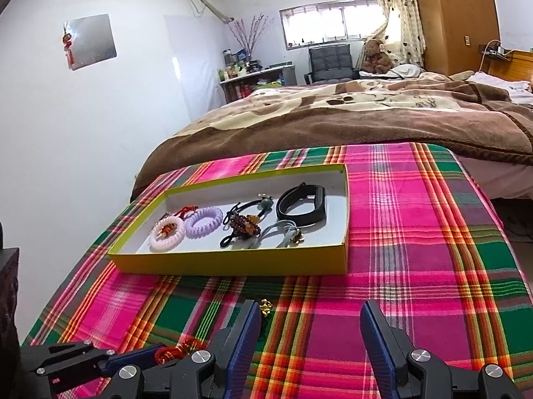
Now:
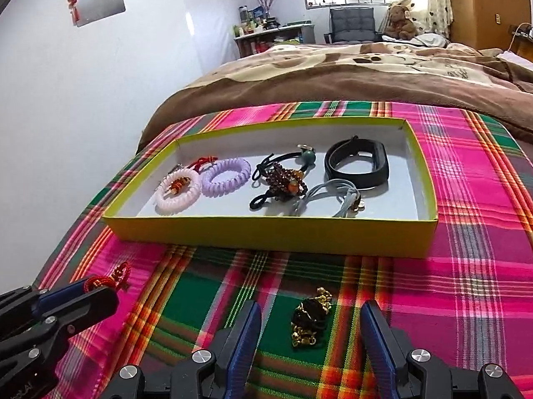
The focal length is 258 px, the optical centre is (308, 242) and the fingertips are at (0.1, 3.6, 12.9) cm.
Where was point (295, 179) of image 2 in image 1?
[250, 224]
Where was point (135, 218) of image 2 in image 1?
[134, 255]
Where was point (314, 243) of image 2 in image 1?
[263, 268]
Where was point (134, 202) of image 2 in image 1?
[133, 243]
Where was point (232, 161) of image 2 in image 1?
[209, 210]
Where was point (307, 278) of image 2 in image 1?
[258, 294]
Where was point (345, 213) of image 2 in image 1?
[287, 244]
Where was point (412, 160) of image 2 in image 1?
[346, 198]
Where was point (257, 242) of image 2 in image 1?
[224, 270]
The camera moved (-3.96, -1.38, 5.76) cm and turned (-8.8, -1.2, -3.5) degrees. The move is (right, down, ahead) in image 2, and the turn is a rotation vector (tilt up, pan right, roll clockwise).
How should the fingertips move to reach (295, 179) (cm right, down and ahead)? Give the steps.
In image 1: (250, 224)
Lens distortion: small
With the camera's turn undone = (250, 224) rotated by (8.8, 1.2, 3.5) degrees = (257, 180)
Disparity in x = 257 − 295 = -38 px
Pixels from centre = 257 − 308 = -51 px
Depth = (focal length × move right − pixels from centre × move ahead) ÷ disparity = (258 × (-3.96) − (-51) × 5.76) ÷ (-38) = (-1021.68 − (-293.76)) ÷ (-38) = -727.92 ÷ (-38) = 19.2 cm
Right of the camera = (x − centre x) × depth ÷ focal length = (295 − 308) × 19.2 ÷ 258 = -1.0 cm
Down from the camera = (y − centre y) × depth ÷ focal length = (179 − 242) × 19.2 ÷ 258 = -4.7 cm
From the fingertips = (right, down, depth) − fingertips = (-1.0, -4.7, 19.2) − (0.1, 3.6, 12.9) = (-1.1, -8.3, 6.3) cm
Is that point where the fingertips would close? no
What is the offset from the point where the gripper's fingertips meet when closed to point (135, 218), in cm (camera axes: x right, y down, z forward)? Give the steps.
In image 1: (134, 255)
Lens distortion: too large to triangulate
Depth by eye ≈ 17.3 cm
Right of the camera ≈ -13.9 cm
Down from the camera ≈ -1.9 cm
From the fingertips = (right, down, depth) − fingertips = (-13.9, -1.9, 17.3) − (0.1, 3.6, 12.9) = (-14.0, -5.5, 4.4) cm
Is that point where the fingertips would close? no
